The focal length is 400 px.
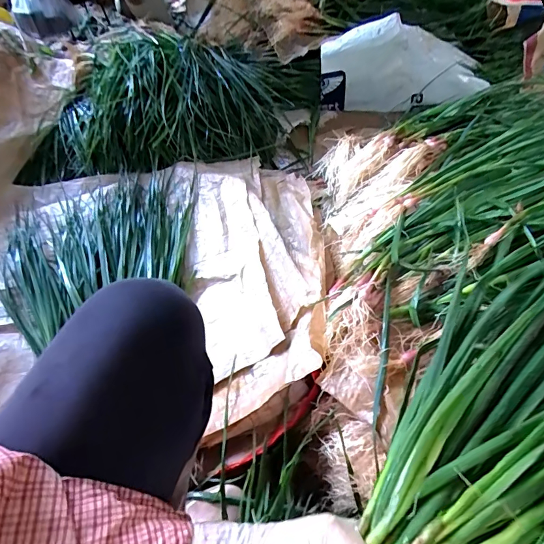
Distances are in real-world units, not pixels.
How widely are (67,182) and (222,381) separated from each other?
64.1 cm

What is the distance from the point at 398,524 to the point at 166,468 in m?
0.184

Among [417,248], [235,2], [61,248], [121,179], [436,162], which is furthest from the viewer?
[235,2]

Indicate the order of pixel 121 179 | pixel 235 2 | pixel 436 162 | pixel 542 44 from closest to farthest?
pixel 436 162
pixel 121 179
pixel 542 44
pixel 235 2

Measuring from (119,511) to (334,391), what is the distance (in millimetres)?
282

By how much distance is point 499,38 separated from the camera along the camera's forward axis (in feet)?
3.880

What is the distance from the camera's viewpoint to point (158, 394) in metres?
0.327

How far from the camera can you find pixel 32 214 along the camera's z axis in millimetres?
886

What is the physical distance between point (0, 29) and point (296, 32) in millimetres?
793

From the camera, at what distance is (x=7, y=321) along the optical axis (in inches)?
29.57

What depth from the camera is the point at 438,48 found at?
1.114m

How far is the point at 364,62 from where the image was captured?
110.5cm

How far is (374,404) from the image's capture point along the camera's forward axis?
1.519ft

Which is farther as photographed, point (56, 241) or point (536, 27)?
point (536, 27)

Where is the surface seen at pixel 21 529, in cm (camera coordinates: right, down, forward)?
(-16.3, 16.8, 26.6)

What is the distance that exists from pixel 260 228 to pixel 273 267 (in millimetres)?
102

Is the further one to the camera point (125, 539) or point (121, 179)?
point (121, 179)

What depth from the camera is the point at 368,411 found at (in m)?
0.465

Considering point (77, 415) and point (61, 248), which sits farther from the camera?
point (61, 248)

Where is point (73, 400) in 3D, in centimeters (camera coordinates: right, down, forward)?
(-15.3, 9.9, 31.3)

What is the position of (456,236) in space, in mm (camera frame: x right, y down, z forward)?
(242, -47, 526)

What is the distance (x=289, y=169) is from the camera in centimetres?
101.9

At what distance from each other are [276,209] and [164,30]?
0.728 metres
